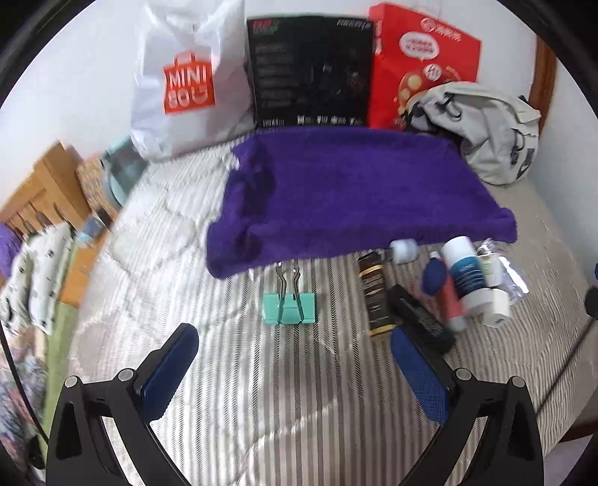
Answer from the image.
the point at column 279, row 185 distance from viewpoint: 11.1 inches
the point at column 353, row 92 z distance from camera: 12.8 inches
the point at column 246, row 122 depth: 14.5 inches
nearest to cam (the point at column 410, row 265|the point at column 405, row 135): the point at column 410, row 265
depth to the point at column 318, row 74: 11.8 inches
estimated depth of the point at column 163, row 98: 10.1 inches
